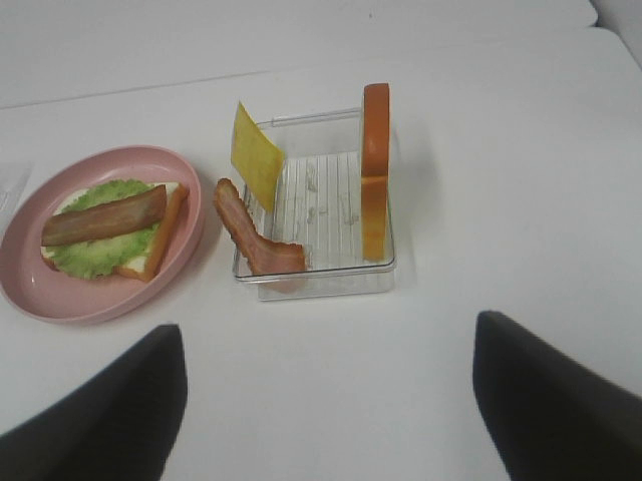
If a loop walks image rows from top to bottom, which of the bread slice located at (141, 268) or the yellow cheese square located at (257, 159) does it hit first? the yellow cheese square
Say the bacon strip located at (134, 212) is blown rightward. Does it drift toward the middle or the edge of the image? the middle
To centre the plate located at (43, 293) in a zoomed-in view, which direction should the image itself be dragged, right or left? right
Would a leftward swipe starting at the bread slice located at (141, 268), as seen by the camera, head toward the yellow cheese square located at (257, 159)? no
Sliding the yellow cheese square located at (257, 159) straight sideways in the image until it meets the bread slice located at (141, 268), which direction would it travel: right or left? left
